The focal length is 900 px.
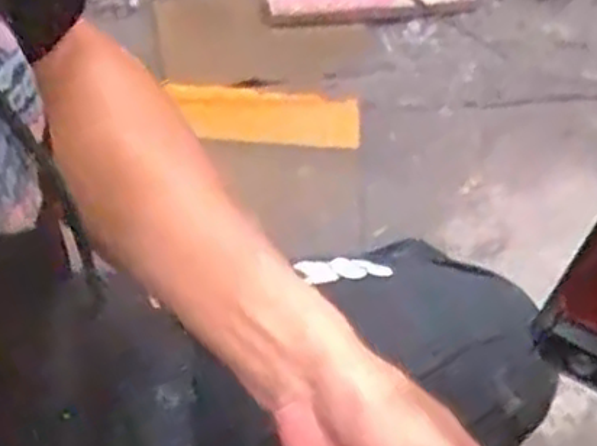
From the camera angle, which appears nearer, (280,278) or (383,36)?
(280,278)

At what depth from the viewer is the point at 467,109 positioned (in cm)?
109.2

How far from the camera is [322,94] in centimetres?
106.4

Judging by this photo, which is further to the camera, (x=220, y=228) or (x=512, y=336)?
(x=512, y=336)

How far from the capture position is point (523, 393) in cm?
63.1

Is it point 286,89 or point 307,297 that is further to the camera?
point 286,89

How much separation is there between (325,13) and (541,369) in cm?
63.5

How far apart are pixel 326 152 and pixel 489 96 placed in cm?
22.9

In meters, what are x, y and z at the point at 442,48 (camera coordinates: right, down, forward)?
(0.180, -0.218, 1.122)

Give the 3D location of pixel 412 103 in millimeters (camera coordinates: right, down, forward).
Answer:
(138, -145, 1092)

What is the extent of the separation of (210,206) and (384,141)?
1.981 ft

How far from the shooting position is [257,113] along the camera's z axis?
102.8cm

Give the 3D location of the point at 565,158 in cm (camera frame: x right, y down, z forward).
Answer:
(32.3, -7.8, 107.9)

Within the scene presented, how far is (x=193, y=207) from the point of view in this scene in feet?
1.535

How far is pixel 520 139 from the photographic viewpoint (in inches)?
42.80

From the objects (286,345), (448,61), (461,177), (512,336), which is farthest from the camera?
(448,61)

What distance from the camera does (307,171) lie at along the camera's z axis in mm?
1015

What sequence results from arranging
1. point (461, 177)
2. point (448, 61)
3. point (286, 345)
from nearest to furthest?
1. point (286, 345)
2. point (461, 177)
3. point (448, 61)

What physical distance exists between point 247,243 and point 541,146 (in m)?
0.714

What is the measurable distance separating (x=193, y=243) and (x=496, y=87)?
73.0 centimetres

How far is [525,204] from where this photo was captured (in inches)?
42.32

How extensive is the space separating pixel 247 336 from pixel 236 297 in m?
0.021

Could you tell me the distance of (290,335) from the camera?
16.87 inches
